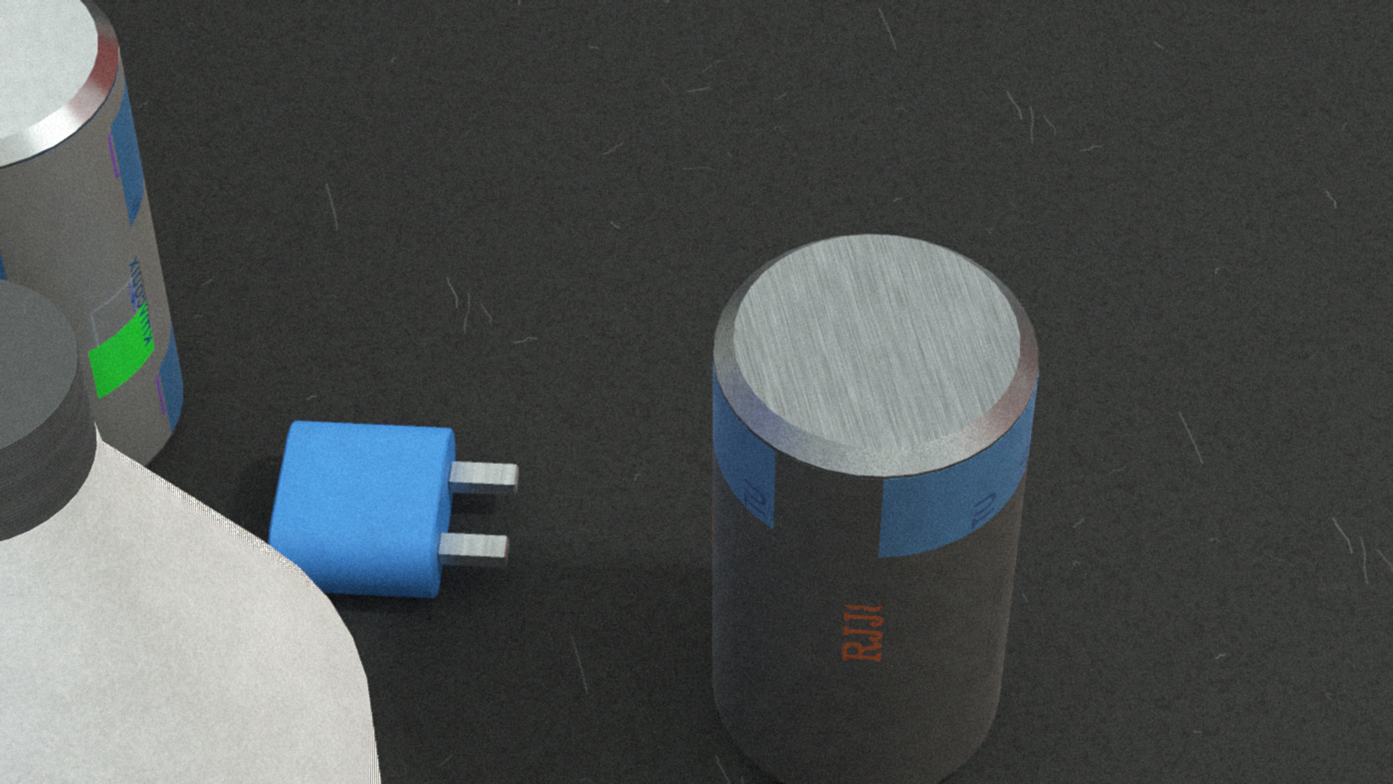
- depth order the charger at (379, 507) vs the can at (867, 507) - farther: the charger
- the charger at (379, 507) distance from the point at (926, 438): 16.9 cm
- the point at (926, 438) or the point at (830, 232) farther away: the point at (830, 232)
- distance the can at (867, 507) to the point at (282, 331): 22.9 cm
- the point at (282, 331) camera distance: 80.1 cm
